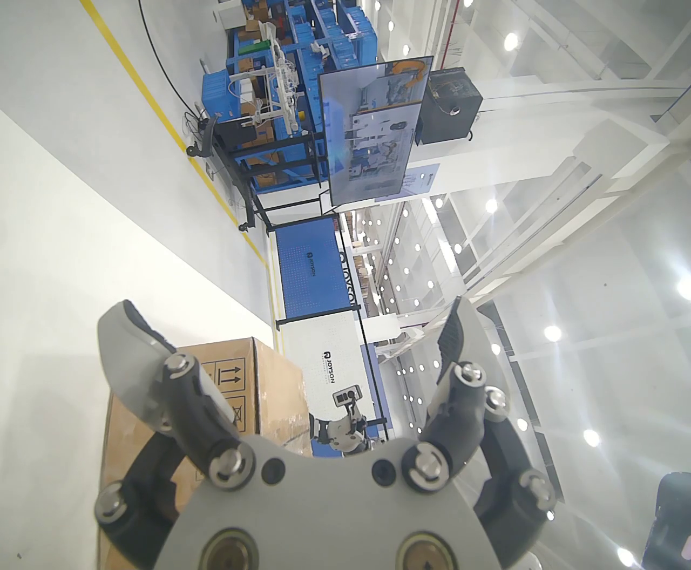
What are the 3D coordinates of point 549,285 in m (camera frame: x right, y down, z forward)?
(3.957, -0.078, 4.517)

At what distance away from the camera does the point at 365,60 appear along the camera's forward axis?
3.36 m

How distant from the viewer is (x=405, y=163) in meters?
2.57

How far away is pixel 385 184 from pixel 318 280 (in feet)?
4.83

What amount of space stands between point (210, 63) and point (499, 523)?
12.465 feet

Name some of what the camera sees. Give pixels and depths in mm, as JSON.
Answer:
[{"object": "box", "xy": [274, 393], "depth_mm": 312}]

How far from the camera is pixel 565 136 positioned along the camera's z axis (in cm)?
304.8

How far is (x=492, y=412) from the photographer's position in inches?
2.88

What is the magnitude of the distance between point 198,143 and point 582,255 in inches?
218.03

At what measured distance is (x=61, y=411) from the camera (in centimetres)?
20.5

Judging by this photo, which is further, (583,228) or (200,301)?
(583,228)

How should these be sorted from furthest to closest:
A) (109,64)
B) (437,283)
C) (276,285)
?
1. (437,283)
2. (276,285)
3. (109,64)

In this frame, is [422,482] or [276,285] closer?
[422,482]

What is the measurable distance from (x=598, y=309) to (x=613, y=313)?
20.8cm

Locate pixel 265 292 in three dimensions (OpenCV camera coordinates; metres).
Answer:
(-0.797, 0.034, 3.171)

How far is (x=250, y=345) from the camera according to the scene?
11.46 inches

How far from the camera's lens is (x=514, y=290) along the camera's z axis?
17.159 feet

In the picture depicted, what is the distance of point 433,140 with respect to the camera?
10.084 feet
